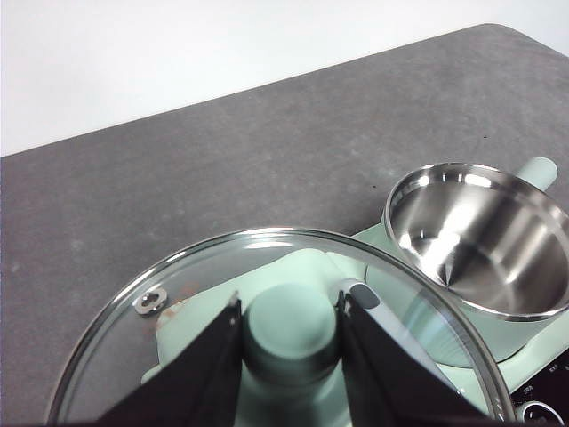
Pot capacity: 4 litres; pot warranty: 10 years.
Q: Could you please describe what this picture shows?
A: A gripper is holding a clear lid by its pale green knob, with a pale green pot that has a shiny metal interior nearby and a dark grey surface behind.
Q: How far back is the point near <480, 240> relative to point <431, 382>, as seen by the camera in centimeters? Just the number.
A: 31.8
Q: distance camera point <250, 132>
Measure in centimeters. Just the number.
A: 61.6
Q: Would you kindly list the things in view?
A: I can see a clear lid with a pale green knob, a pot with a shiny metal interior, dark gripper fingers and a dark grey surface.
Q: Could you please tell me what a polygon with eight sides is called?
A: An octagon.
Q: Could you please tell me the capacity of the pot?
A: The pot's capacity is 4 litres.
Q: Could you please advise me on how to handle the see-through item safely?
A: Hold it firmly by its knob and set it down gently so it doesn't chip or crack.
